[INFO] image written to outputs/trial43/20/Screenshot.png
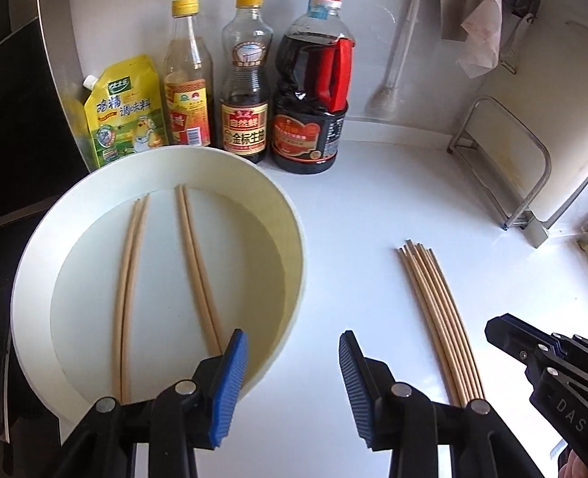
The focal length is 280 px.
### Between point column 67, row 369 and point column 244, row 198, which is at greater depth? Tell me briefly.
Probably point column 244, row 198.

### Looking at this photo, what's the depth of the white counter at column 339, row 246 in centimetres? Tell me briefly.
About 31.6cm from the camera.

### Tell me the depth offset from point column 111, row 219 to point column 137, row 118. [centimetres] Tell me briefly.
5.0cm farther.

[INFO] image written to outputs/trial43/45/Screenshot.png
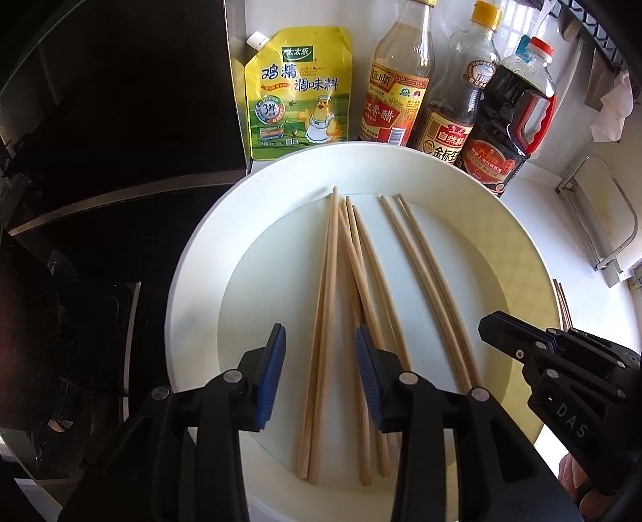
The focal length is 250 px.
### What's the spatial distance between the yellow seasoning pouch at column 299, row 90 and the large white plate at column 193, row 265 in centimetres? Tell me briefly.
Just about 23.3cm.

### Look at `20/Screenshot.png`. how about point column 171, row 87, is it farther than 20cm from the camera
Yes

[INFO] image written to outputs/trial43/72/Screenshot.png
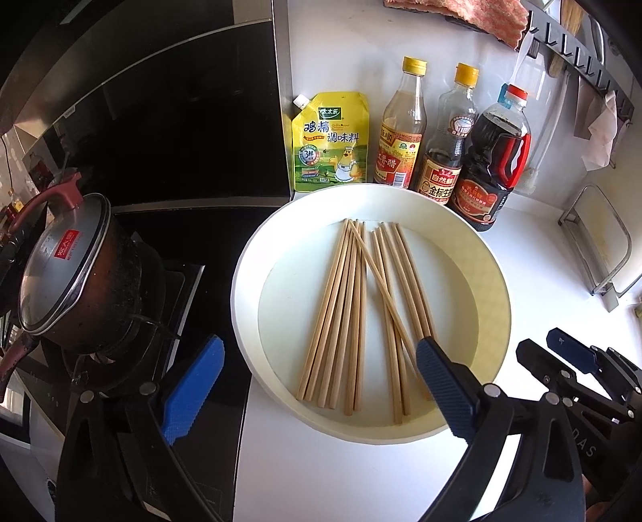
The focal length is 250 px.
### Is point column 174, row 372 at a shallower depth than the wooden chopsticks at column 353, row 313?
Yes

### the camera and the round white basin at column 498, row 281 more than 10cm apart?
Yes

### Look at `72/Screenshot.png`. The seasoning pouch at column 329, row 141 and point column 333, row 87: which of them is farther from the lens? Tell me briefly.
The more distant is the seasoning pouch at column 329, row 141.

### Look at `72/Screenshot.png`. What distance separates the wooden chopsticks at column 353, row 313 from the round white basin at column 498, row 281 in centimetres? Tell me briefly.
Roughly 17.2cm in a straight line.

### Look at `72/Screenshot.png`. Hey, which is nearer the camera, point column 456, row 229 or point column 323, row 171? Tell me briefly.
Point column 456, row 229.

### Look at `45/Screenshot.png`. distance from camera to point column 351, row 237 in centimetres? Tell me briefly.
About 20.9cm.

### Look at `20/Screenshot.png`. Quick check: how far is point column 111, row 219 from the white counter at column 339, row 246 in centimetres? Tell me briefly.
Estimated: 27.7cm.

